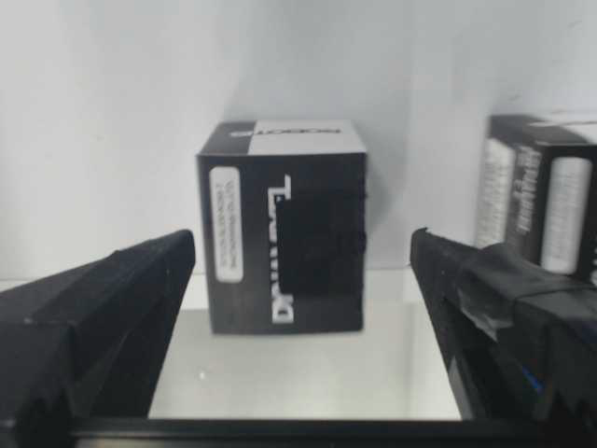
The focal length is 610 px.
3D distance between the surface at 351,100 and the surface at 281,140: 0.043 metres
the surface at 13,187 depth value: 0.228 metres
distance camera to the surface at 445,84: 0.214 metres
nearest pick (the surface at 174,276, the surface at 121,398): the surface at 121,398
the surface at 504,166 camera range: 0.202 metres
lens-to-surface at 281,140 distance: 0.185 metres
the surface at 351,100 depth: 0.216 metres
